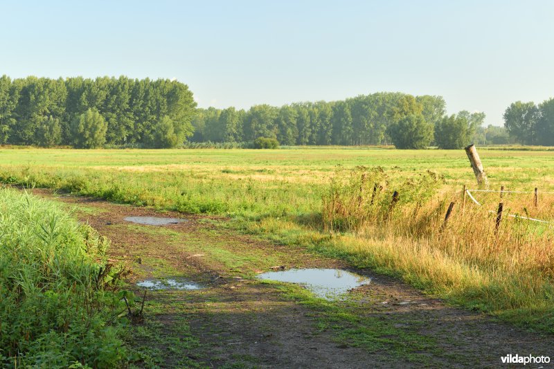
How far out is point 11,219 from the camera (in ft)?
36.8

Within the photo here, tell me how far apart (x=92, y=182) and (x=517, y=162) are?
53195 millimetres

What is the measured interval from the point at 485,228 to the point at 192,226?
8.37m

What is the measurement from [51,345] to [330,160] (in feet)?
214

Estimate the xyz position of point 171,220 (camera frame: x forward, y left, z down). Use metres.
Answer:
(17.91, 3.36, 1.15)

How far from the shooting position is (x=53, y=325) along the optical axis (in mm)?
6766

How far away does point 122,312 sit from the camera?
290 inches

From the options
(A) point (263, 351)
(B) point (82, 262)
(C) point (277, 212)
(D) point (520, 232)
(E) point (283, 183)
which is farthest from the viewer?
(E) point (283, 183)

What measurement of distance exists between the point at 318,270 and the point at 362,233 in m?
3.11

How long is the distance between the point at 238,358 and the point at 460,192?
9.02m

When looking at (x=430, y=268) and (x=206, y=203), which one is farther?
(x=206, y=203)

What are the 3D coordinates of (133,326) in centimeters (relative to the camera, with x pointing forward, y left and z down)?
(726, 185, 183)

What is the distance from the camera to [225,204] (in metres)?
20.0

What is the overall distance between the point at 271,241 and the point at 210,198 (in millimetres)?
7901

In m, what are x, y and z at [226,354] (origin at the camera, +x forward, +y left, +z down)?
(6.38, 0.58, 1.92)

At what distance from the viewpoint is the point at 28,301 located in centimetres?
697

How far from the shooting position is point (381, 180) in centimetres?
1591

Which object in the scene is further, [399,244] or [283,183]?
[283,183]

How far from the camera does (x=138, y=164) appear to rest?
5712 cm

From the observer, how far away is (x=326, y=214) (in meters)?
16.0

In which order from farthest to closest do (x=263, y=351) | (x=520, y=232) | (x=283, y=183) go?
1. (x=283, y=183)
2. (x=520, y=232)
3. (x=263, y=351)

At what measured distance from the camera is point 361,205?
15.4 meters

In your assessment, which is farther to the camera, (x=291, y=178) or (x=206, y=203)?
(x=291, y=178)
